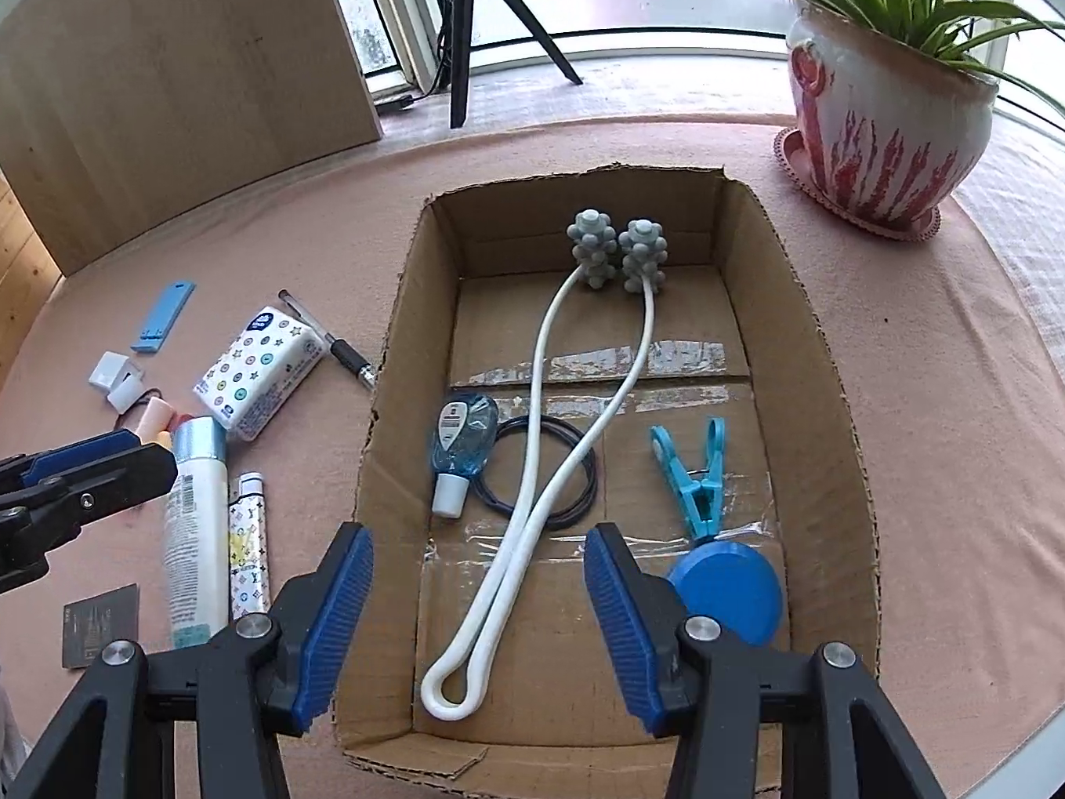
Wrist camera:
(1) Imagine looking back at the camera from the far side of the scene. Would the small blue bottle at (463,443) be on your left or right compared to the teal clip? Answer in JSON.
Solution: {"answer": "right"}
(2) From the camera's view, is it untrue that the teal clip is not to the right of the small blue bottle at (463,443)? Answer in JSON.
Solution: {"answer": "yes"}
